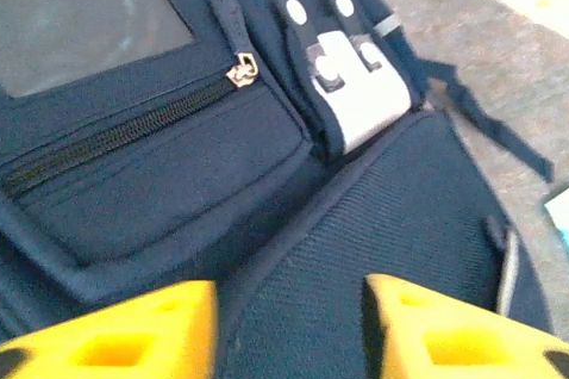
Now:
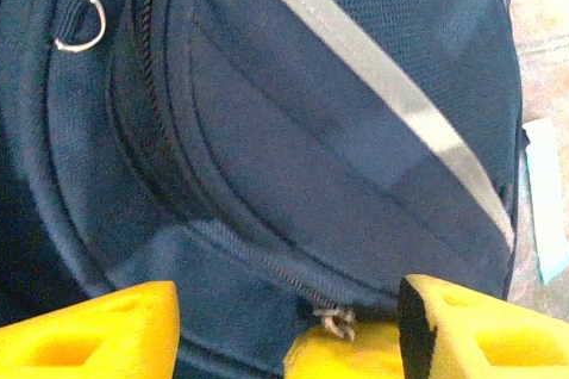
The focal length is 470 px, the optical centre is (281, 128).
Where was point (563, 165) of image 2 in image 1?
out of view
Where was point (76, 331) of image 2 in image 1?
on the gripper
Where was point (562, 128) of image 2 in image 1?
out of view
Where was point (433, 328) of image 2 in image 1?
on the gripper
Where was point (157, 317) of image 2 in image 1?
on the gripper
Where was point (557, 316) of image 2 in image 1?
out of view
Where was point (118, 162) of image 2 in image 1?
out of view
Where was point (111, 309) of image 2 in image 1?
on the gripper
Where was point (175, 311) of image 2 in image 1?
on the gripper
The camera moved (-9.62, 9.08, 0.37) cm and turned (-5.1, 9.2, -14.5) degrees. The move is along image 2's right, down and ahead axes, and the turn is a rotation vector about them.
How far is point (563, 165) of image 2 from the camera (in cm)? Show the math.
Same point in image 1: out of view, so can't triangulate
Depth by eye ≈ 62.4 cm
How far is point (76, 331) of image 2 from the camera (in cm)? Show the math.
Same point in image 1: it moves with the camera, so can't triangulate
Depth by eye ≈ 7.3 cm
